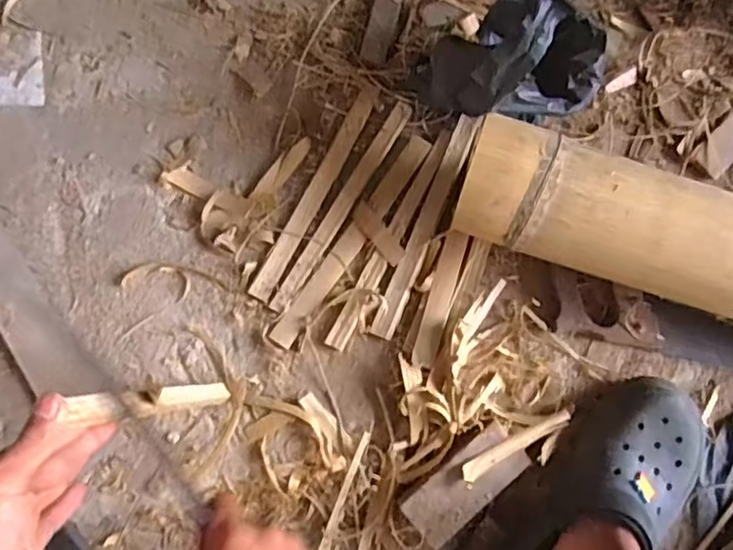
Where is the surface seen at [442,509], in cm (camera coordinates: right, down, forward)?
(7.5, 23.0, 62.1)

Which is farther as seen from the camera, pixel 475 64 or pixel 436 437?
pixel 436 437

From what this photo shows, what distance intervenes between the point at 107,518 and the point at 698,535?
1.982 feet

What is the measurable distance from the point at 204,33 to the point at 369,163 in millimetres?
265

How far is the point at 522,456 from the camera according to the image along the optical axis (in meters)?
0.630

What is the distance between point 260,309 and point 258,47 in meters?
0.316

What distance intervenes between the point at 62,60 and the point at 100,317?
1.035 feet

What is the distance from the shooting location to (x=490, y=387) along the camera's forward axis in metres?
0.649

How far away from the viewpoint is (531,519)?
0.633 metres

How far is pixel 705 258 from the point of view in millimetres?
552

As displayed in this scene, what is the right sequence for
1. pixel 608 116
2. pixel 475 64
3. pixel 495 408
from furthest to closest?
1. pixel 608 116
2. pixel 495 408
3. pixel 475 64

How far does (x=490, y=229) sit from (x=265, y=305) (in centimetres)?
25.2

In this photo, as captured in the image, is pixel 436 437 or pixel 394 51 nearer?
pixel 436 437

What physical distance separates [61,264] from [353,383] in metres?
0.338

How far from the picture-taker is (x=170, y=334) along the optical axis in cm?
68.7

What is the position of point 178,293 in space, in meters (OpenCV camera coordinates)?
(-0.200, 0.020, 0.698)

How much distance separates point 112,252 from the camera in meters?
0.715

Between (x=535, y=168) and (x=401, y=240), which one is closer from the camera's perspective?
(x=535, y=168)

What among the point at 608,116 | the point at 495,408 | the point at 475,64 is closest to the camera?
the point at 475,64

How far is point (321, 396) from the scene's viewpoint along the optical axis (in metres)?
0.659

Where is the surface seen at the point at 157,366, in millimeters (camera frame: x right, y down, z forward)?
(-215, 94, 677)

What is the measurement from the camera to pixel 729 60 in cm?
73.9

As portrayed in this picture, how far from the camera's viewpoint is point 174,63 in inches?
30.52
